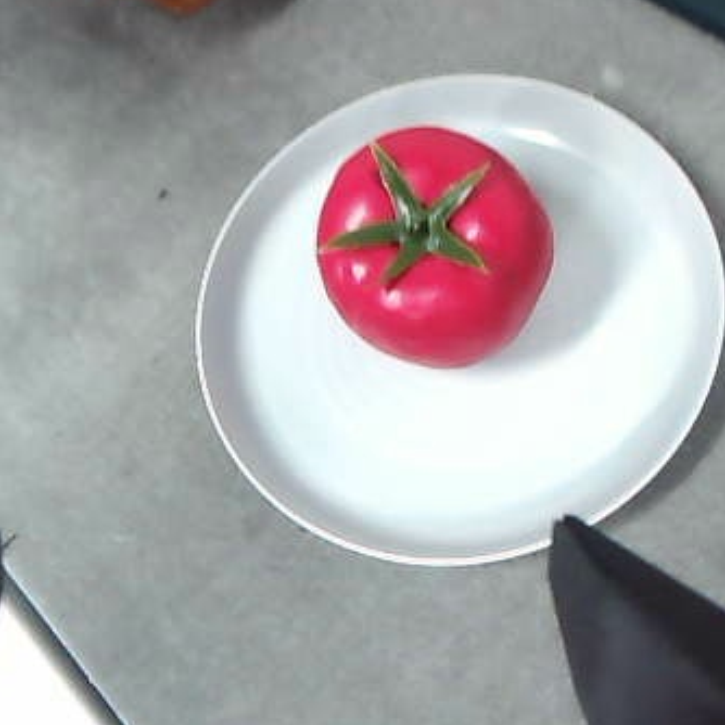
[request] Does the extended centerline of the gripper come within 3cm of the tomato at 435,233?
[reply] no
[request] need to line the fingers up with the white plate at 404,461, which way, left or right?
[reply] Right, I think.
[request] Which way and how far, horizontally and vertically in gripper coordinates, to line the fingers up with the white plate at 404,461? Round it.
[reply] Move the gripper 4cm right and 10cm down.
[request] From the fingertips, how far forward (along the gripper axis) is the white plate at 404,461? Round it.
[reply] 20cm more.
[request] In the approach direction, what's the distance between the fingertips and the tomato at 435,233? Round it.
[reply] Close to 19cm.
